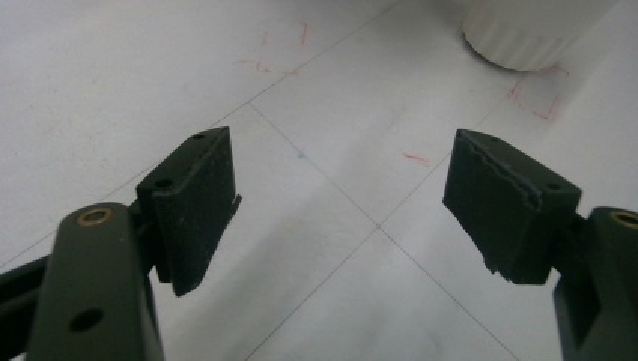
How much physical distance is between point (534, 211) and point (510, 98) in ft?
0.460

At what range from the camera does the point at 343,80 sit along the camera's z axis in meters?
0.180

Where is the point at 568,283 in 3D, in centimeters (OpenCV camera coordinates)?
(5.1, 2.1, 6.6)

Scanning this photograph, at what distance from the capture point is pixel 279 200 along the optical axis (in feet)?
0.482

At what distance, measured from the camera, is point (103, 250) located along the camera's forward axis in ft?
0.213

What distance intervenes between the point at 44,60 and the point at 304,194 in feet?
0.515

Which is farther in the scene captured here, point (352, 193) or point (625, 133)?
point (625, 133)

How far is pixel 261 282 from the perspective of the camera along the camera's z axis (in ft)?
0.430

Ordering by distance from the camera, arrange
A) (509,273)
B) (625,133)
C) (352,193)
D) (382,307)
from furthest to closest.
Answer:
(625,133), (352,193), (382,307), (509,273)

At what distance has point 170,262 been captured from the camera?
3.10 inches

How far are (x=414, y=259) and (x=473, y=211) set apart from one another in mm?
56

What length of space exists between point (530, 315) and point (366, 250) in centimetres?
7.1

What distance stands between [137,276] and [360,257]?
0.094 m

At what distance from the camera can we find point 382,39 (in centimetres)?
19.6

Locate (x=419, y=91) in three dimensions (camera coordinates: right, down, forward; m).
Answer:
(0.057, -0.050, 0.181)

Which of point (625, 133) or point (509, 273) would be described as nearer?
point (509, 273)

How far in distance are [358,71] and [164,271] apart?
0.482 ft

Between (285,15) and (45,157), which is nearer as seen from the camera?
(45,157)

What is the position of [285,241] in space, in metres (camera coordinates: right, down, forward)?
(-0.014, 0.026, 0.139)

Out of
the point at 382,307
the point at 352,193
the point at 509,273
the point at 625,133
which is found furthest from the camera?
the point at 625,133

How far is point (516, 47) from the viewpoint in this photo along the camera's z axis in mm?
172

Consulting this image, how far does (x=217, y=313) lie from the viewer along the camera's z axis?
0.409ft

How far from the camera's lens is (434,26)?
0.669 feet
